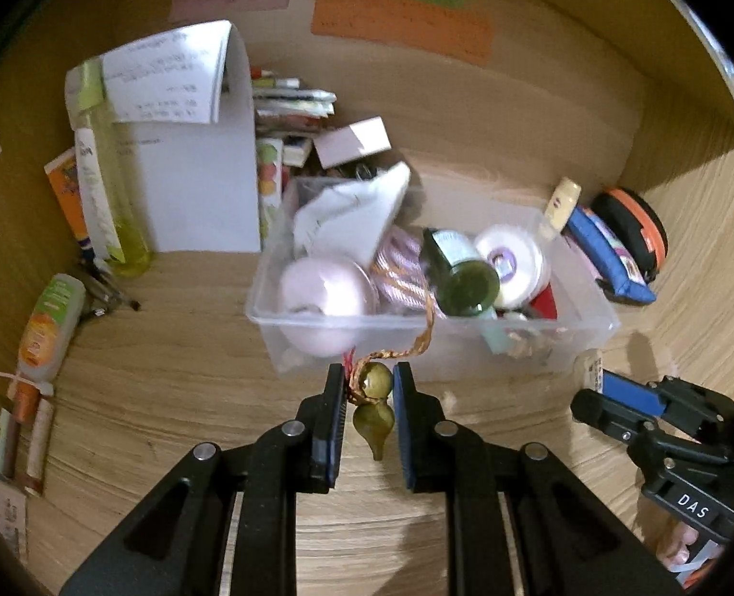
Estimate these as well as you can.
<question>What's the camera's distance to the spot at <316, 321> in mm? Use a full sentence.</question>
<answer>In camera coordinates, the spot at <316, 321> has a depth of 138 mm.</answer>
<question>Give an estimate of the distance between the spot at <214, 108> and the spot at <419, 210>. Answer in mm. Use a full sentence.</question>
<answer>In the real scene, the spot at <214, 108> and the spot at <419, 210> are separated by 200 mm, point to point.</answer>
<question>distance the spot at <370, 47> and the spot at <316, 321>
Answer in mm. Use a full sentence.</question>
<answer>The spot at <370, 47> and the spot at <316, 321> sit about 306 mm from each other.</answer>
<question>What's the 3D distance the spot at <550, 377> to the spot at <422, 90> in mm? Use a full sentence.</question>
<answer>The segment joining the spot at <550, 377> and the spot at <422, 90> has a length of 334 mm.</answer>
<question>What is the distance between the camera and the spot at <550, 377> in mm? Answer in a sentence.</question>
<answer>The camera's distance to the spot at <550, 377> comes out to 217 mm.</answer>
